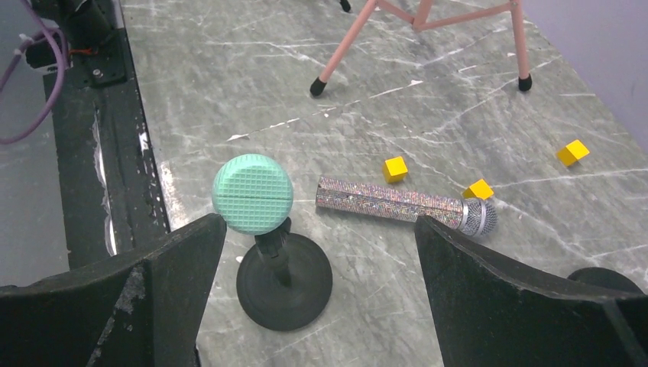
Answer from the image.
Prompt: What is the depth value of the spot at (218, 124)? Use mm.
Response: 492mm, roughly.

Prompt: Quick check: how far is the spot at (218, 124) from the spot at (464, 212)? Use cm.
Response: ~36.4cm

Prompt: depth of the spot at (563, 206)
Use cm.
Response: 47.1cm.

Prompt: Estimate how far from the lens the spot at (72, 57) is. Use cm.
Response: 51.4cm.

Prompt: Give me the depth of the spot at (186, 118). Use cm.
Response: Somewhere near 49.3cm.

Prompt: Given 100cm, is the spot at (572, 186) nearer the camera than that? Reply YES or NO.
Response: YES

